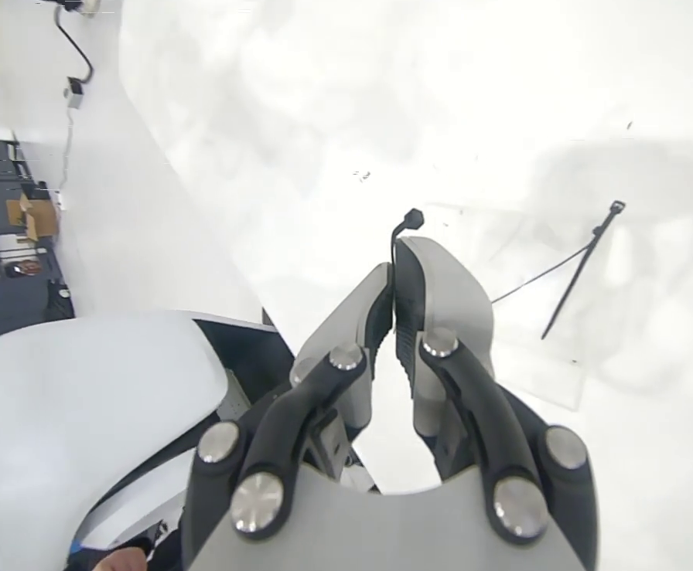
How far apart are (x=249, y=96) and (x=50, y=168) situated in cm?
448.1

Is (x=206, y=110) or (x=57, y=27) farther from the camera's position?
(x=57, y=27)

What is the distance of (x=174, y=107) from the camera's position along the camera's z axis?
0.437 metres

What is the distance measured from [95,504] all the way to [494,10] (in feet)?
1.709

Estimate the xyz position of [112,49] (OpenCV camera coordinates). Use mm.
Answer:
(-1395, -1448, 2199)

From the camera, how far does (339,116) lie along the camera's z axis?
26.7 cm

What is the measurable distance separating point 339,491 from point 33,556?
407 mm

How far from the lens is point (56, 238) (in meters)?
4.195

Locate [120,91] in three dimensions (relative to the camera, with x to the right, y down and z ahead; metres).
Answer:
(-1.380, -1.220, 2.265)

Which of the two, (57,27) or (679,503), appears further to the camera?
(57,27)

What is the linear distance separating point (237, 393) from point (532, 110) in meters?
0.735

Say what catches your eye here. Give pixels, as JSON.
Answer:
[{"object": "clear plastic sheet", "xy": [546, 372]}, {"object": "black zip tie", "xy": [412, 218]}]

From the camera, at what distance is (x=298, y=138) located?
0.305m

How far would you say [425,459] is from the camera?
28.6 centimetres

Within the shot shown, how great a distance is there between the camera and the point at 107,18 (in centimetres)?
214.4

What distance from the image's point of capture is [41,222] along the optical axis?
407.6 cm

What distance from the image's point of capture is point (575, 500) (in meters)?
0.061
